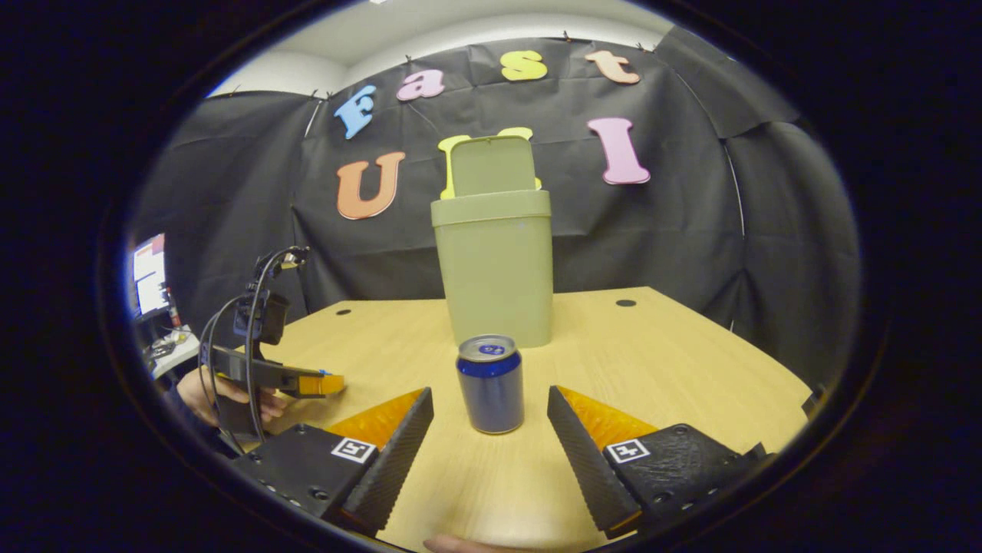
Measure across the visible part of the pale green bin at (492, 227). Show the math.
Real size: about 18.8 cm
Edge pixels: (441, 271), (552, 267)
Size in pixels = sqrt((552 - 441)^2 + (271 - 267)^2) = 111 px
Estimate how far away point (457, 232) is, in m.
0.38
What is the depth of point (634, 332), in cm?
42.1
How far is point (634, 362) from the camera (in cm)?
32.3
